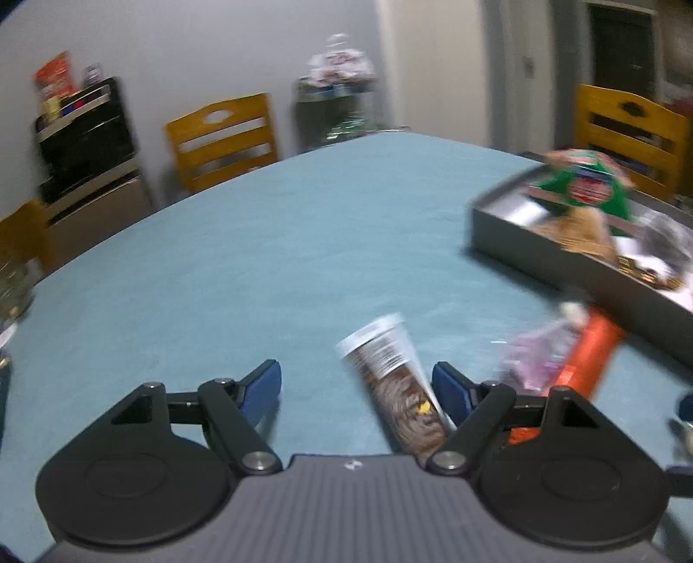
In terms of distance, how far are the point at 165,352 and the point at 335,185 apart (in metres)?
0.30

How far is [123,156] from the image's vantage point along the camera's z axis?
2.934 ft

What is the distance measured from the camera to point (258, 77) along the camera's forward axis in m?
1.14

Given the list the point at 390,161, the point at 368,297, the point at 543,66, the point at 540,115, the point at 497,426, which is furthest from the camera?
the point at 540,115

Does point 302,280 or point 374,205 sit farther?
point 374,205

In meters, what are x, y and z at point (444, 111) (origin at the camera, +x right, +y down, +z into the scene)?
(0.643, -1.216, 1.924)

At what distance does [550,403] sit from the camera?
7.9 centimetres

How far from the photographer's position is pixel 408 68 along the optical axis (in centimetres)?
158.4

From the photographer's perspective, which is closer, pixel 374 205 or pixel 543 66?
pixel 374 205

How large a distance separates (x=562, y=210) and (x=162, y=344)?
0.35 metres

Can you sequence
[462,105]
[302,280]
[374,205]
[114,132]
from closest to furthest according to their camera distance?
[302,280] < [374,205] < [114,132] < [462,105]

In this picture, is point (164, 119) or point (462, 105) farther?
point (462, 105)

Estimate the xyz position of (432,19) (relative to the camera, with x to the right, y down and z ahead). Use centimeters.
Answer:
(53.2, -174.5, 150.3)

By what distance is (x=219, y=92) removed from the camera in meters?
1.09

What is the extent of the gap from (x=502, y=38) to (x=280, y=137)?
1.96 m

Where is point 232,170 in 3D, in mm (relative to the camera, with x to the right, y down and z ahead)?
(-474, -457, 1151)

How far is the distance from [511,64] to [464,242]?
2.66 metres

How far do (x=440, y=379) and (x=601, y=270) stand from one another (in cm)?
13.2

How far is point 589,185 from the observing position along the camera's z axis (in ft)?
0.69

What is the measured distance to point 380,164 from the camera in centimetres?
45.7

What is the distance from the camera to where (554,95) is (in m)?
2.32

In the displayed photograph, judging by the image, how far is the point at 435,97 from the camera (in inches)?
71.49

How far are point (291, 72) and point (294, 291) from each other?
1.39 m
